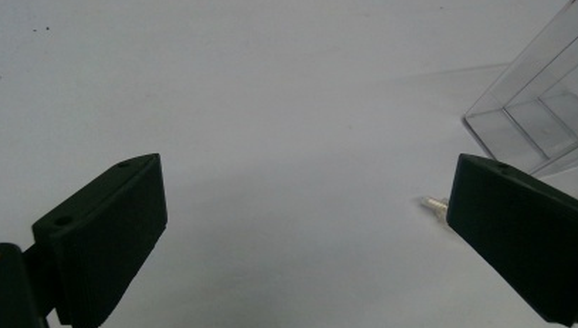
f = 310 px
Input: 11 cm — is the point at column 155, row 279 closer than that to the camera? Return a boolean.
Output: false
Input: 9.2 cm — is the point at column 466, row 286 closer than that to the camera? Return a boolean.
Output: false
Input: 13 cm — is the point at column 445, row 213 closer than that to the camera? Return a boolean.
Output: false
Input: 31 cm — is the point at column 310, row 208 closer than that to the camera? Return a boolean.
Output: true
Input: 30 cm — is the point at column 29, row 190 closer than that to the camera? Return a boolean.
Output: true
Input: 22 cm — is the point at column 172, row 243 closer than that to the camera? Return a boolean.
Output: true
